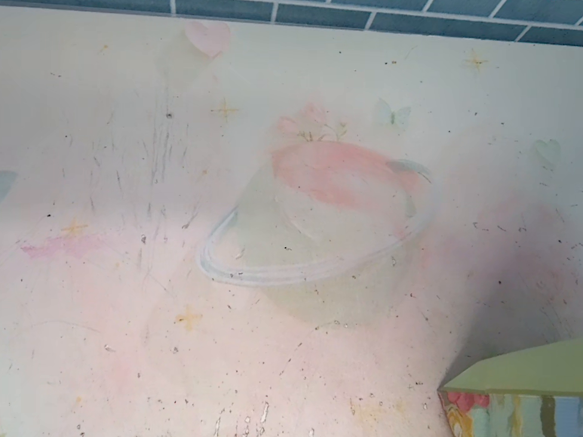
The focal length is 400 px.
From where this photo was taken, how far away is the surface at (450, 425), in cm? Reply in plain English. 37.4 cm or so.
I want to know how far the surface at (389, 177) is from the camera. Give it in cm. Reply in plain English. It's roughly 46.3 cm from the lens.
Can you measure the surface at (389, 177) to the surface at (447, 334), in cm? Reply in plain English. It comes to 16.8 cm.
What distance separates the surface at (491, 141) from the camera, in cm? Reply in plain English. Approximately 51.3 cm.
Report the depth value at the surface at (447, 334). Give it in cm. Reply in plain English. Estimated at 40.8 cm.
Work out how far the surface at (444, 88) is from the camera's viewpoint. Give it in cm. Reply in plain English. 53.0 cm from the camera.
